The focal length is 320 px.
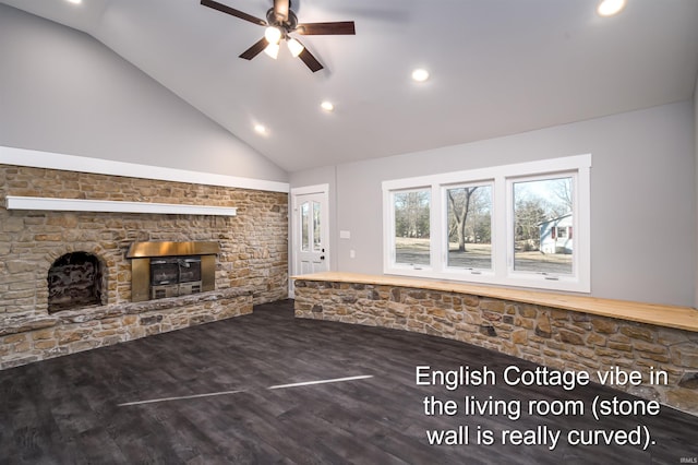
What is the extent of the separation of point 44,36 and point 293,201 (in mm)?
4186

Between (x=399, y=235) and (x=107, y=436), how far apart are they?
164 inches

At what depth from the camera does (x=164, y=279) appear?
4.91m

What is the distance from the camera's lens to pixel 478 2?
2.59 meters

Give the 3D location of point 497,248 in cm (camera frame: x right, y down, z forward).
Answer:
(194, 21, 417)

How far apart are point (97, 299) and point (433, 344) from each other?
15.2 ft

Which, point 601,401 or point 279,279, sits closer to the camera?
point 601,401

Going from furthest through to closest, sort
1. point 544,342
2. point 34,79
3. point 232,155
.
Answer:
point 232,155, point 34,79, point 544,342

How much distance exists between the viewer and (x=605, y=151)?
3385 mm

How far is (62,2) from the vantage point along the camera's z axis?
148 inches

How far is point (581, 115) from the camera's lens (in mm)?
3432

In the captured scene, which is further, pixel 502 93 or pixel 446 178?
pixel 446 178

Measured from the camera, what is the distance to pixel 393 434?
7.27ft

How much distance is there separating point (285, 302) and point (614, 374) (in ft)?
16.6

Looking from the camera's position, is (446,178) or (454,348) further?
(446,178)

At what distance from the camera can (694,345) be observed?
2424 millimetres

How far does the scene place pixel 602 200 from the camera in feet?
11.2

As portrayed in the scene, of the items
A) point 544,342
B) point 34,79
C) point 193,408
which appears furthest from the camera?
point 34,79

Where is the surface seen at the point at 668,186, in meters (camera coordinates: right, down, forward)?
(3.06, -0.44, 3.07)

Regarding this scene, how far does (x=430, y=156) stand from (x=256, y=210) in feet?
11.3

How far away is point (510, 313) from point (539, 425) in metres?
1.41

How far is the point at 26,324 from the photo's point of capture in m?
3.61

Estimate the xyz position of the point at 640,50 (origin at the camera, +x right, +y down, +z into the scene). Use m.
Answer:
(2.41, -1.50, 2.65)
